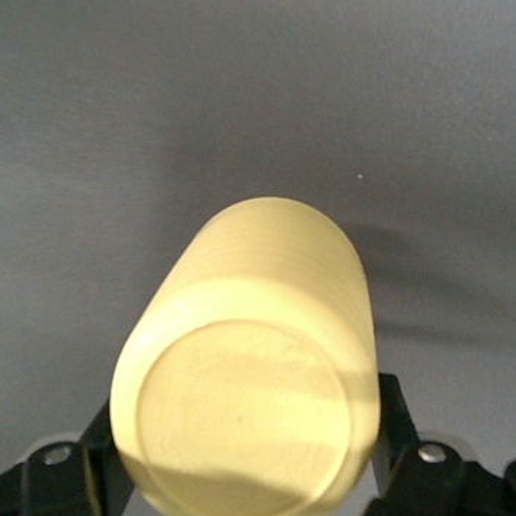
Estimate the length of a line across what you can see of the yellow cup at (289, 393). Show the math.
Actual size ~ 5.8 cm
Edges: (148, 306), (373, 444)
Apparent size = sqrt((373 - 148)**2 + (444 - 306)**2) = 264 px
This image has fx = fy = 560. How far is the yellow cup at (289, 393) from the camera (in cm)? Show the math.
Distance = focal length * actual size / apparent size = 560 * 5.8 / 264 = 12.3 cm
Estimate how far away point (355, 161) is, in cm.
24.0
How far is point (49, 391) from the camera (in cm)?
25.3
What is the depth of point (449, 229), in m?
0.24
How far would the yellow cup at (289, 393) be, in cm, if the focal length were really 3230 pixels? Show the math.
Distance = focal length * actual size / apparent size = 3230 * 5.8 / 264 = 71.0 cm
